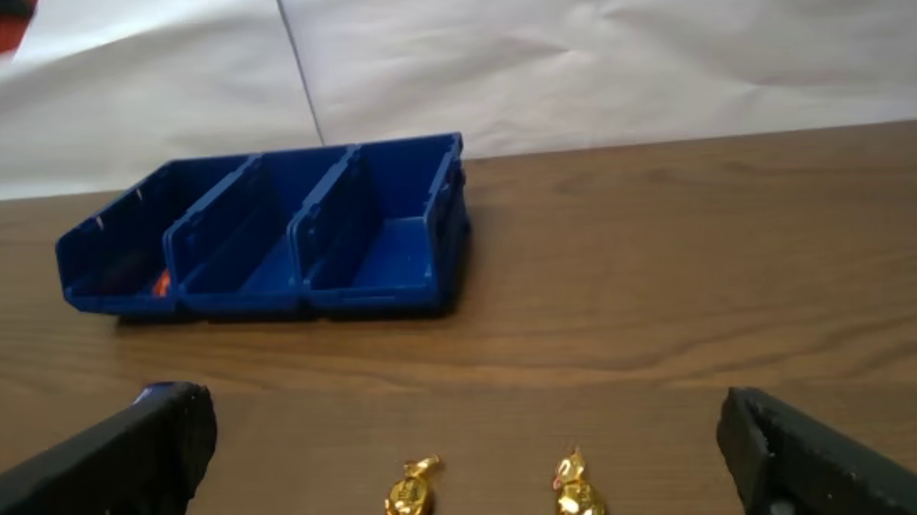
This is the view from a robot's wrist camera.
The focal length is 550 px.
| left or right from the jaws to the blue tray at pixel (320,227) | left |
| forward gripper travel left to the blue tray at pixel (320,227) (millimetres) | 274 |
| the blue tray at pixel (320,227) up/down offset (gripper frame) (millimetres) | down 119 |
